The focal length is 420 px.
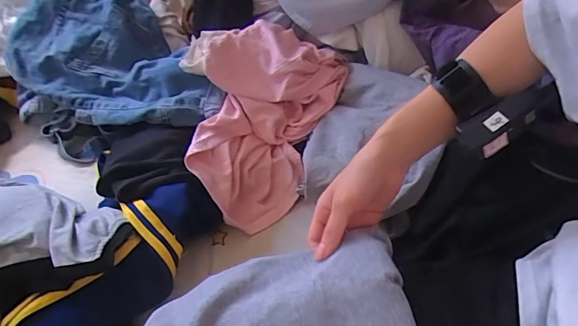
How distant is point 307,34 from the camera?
676 mm

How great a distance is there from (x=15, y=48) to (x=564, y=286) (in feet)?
2.755

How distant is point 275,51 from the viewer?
0.590 meters

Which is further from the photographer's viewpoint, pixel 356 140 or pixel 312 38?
pixel 312 38

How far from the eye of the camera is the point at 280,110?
605mm

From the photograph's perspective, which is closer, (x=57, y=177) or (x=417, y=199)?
(x=417, y=199)

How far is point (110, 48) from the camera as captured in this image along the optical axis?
2.381 feet

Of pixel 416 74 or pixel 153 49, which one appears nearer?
pixel 416 74

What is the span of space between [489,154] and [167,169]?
15.34 inches

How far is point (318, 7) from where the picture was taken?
608 mm

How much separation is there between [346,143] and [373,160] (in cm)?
14.9

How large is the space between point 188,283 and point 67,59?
0.437 m

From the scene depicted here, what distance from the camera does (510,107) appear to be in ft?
1.216

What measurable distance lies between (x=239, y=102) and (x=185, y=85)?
102mm

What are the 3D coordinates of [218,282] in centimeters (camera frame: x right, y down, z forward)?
(-6.9, 11.6, 41.3)

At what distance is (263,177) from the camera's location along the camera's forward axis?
0.604m

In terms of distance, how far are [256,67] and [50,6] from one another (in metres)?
0.447

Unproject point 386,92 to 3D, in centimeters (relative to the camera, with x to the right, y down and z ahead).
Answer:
(13.0, -9.4, 56.4)

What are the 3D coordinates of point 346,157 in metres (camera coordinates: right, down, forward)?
(0.073, -0.006, 0.535)

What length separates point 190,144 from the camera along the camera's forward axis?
22.55 inches

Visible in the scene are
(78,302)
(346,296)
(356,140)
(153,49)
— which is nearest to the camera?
(346,296)

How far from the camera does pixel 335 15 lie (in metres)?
0.614

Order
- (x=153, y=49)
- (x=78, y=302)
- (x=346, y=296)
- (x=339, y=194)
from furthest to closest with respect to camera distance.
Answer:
1. (x=153, y=49)
2. (x=78, y=302)
3. (x=339, y=194)
4. (x=346, y=296)
